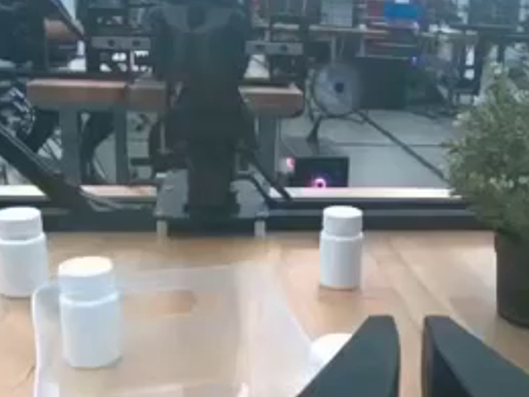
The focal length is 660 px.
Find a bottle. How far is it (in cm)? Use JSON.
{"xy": [19, 227], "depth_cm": 54.6}
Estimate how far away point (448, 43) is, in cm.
434.9
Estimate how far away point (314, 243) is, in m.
0.74
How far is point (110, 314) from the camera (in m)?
0.45
